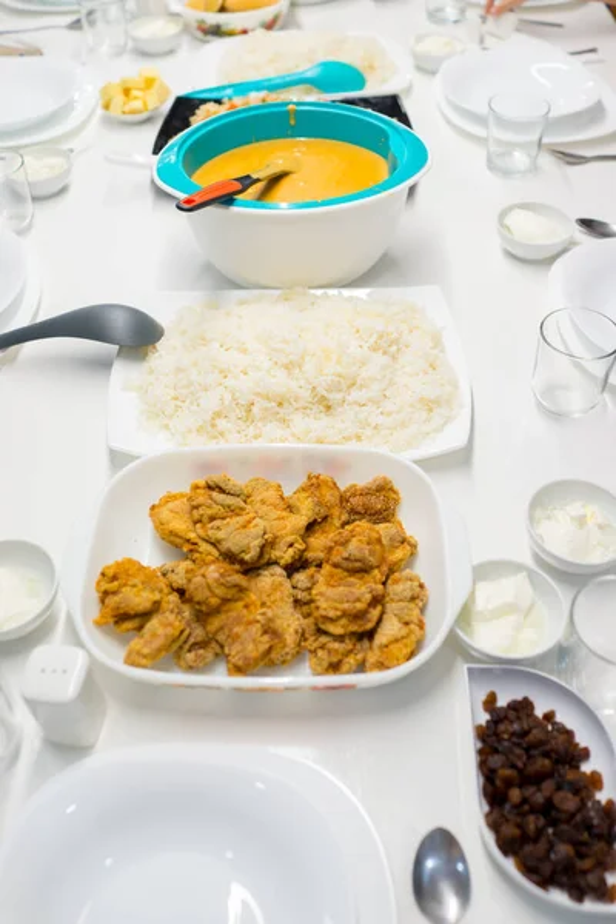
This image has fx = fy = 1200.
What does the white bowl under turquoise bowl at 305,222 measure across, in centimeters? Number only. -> 26.8
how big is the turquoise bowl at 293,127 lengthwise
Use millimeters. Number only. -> 298
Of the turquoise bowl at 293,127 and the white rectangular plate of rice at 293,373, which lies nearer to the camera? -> white rectangular plate of rice
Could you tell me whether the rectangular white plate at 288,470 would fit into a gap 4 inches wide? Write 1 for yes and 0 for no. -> 0
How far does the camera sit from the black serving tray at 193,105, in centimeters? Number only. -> 154.0
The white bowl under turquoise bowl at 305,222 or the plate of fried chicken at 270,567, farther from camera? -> white bowl under turquoise bowl
